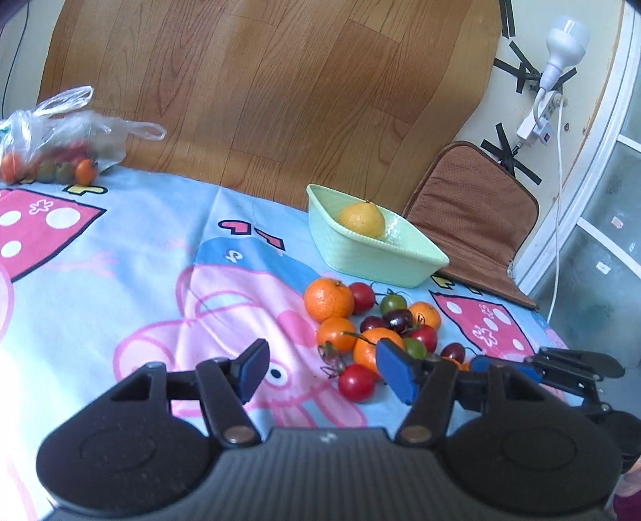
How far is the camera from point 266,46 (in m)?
0.330

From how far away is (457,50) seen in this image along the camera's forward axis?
356 mm

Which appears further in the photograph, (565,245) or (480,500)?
(565,245)

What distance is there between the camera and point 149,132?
0.337 meters

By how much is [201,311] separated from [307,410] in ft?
0.327

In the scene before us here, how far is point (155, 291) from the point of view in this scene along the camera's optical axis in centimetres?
19.2

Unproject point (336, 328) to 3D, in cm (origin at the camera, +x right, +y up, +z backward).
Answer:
(0.6, -3.7, -20.9)

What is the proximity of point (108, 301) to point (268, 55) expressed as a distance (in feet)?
1.257

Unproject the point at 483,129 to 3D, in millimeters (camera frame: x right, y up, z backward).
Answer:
(304, 285, -475)

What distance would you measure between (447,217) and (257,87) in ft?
1.384

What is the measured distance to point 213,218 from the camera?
0.317 meters

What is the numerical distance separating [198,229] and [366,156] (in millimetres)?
317

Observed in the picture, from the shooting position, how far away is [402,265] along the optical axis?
0.328 metres

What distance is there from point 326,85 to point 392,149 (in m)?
0.162

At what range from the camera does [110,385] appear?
12.1 cm

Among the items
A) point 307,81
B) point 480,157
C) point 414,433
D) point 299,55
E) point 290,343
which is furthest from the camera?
point 480,157

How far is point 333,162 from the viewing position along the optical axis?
0.473 metres

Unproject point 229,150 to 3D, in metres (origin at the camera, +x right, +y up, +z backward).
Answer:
(-0.156, 0.197, -0.425)

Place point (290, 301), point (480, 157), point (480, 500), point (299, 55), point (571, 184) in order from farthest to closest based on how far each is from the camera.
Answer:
point (571, 184)
point (480, 157)
point (299, 55)
point (290, 301)
point (480, 500)

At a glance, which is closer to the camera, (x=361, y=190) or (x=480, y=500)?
(x=480, y=500)

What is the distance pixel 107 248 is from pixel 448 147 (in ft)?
1.758

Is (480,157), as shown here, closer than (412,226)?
No

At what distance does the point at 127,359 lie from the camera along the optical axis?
0.139 m
